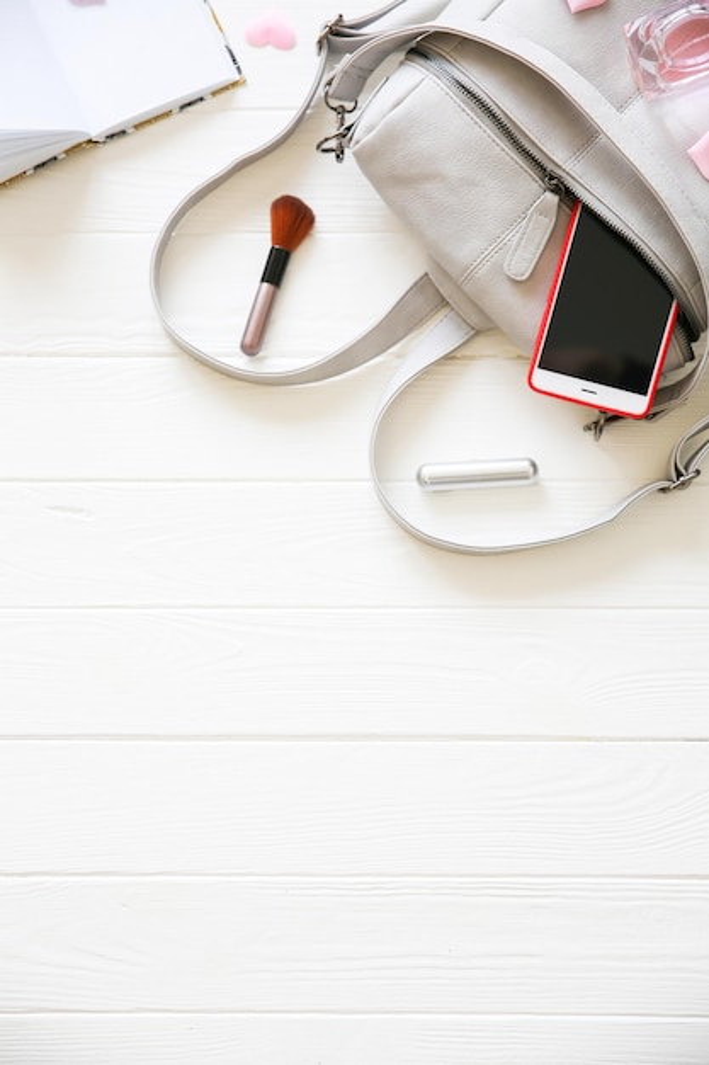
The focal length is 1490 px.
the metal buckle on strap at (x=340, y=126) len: 5.2 cm.
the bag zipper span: 23.2 cm.
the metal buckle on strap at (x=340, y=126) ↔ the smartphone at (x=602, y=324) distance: 20.4 cm.
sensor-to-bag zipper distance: 87.7 cm.
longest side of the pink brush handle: 4.7 cm.
